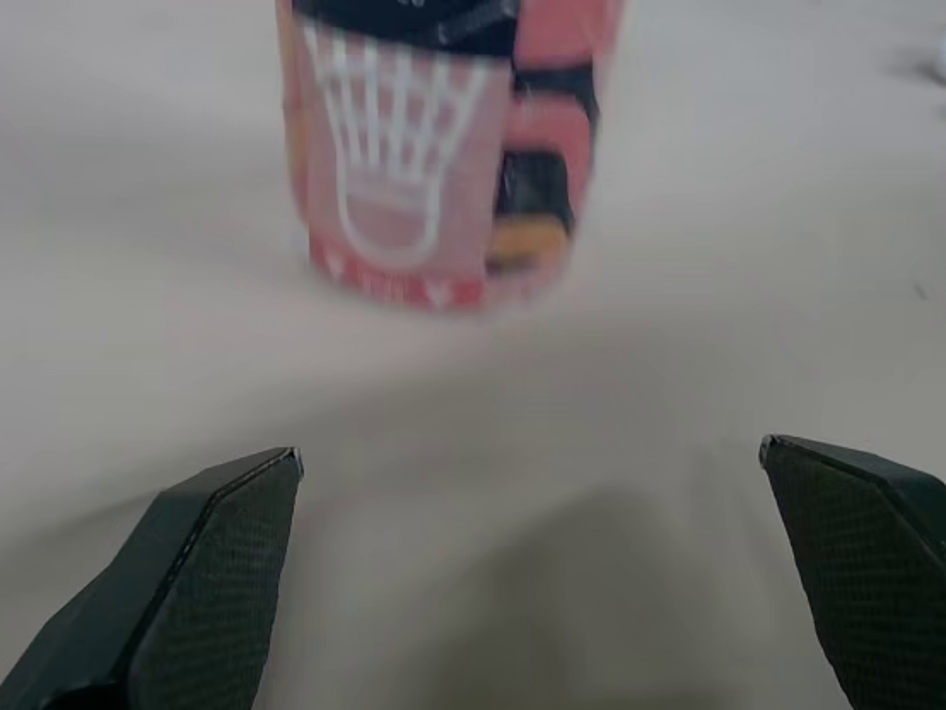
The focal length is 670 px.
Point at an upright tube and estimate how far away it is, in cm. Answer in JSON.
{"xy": [443, 154], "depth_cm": 12.3}
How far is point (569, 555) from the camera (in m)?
0.105
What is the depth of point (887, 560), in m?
0.072
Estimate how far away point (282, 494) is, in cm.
9.7
